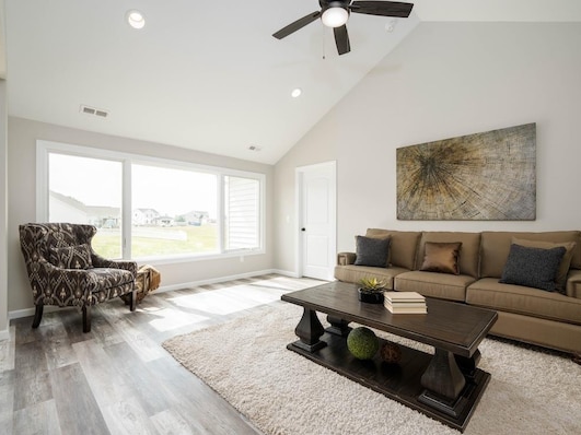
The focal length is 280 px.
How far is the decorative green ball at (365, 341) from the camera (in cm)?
197.5
